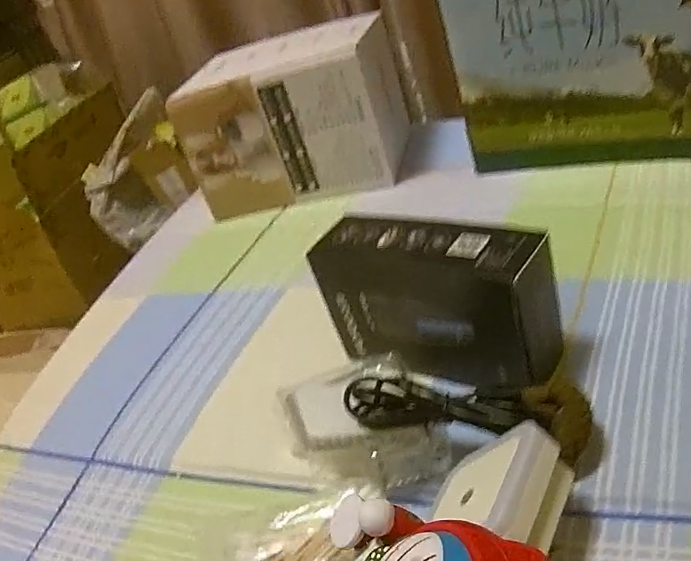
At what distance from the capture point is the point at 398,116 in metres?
0.618

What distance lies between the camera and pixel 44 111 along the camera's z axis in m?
1.355

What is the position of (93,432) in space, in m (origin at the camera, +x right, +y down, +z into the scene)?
(-0.181, 0.099, 0.441)

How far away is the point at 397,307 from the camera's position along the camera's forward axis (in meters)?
0.351

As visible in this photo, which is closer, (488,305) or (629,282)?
(488,305)

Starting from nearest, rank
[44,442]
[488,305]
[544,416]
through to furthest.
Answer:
[544,416] → [488,305] → [44,442]

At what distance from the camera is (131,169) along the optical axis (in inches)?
46.86

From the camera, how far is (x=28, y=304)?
1.245 meters

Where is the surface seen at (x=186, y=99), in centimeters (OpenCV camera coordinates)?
(-14.6, -16.6, 57.7)

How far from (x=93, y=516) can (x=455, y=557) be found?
325 millimetres

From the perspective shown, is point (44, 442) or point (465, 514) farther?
point (44, 442)

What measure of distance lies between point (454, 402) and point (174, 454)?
0.623 feet

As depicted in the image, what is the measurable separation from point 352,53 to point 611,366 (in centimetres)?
33.0

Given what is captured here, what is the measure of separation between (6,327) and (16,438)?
0.947 m

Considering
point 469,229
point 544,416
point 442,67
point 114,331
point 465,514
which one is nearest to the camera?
point 465,514

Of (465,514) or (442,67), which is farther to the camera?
(442,67)

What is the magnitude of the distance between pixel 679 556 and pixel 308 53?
1.562ft

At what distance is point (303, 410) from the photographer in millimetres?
323

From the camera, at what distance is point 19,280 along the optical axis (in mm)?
1215

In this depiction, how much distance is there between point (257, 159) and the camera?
1.962 feet

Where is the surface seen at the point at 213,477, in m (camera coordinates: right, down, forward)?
(-0.078, 0.110, 0.366)

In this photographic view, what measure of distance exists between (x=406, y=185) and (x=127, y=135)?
800mm

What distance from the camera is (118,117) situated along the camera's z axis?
1.387 m
